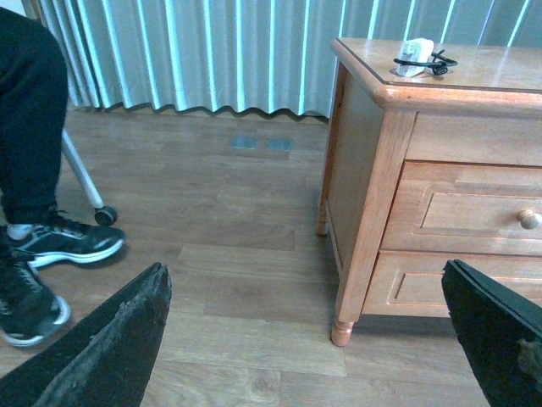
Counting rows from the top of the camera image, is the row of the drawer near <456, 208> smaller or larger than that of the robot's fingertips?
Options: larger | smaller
smaller
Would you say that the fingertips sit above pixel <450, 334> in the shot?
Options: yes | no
yes
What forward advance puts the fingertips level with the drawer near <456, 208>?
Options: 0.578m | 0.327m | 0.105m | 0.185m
0.327m
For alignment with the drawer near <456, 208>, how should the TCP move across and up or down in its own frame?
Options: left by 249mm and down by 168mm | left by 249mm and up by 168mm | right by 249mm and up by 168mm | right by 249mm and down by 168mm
right by 249mm and down by 168mm
